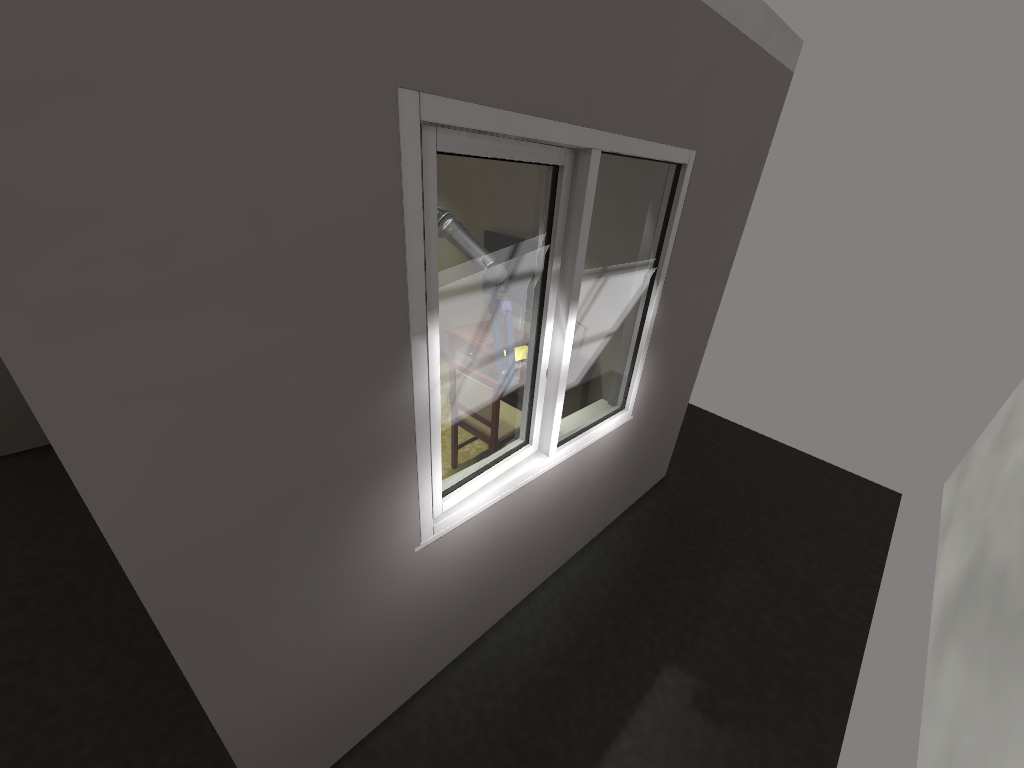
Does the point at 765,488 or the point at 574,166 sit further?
the point at 765,488

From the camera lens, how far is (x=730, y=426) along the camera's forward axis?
12.775ft

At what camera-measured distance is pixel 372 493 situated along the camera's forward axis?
1125mm

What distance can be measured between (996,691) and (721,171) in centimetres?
230.8

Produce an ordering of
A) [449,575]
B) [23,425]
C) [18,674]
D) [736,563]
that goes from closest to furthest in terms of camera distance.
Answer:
1. [449,575]
2. [18,674]
3. [736,563]
4. [23,425]

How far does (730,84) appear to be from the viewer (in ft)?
5.247

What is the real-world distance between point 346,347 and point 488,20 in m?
0.762

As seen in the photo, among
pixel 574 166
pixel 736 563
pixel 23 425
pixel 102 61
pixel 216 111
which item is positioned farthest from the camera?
pixel 23 425

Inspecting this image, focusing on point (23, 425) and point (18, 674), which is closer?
point (18, 674)

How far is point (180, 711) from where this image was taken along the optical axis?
1.626 meters

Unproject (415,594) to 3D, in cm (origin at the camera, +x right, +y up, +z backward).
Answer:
(-35.1, -76.6, -145.2)

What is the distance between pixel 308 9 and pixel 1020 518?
3376mm

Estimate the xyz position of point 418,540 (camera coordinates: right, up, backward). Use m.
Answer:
(-0.315, -0.528, -1.345)

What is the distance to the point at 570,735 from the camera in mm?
1646

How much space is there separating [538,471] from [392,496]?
0.721 meters

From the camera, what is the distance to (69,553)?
221.2 cm

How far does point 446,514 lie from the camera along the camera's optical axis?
1.419 meters

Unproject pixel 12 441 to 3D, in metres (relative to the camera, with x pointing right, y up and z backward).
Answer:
(-3.550, -0.409, -2.834)

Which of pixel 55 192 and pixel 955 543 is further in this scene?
pixel 955 543

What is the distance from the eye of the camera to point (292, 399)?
865mm

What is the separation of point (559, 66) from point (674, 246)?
1.015 meters

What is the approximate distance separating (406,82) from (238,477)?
0.877 m

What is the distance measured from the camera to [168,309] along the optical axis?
663mm
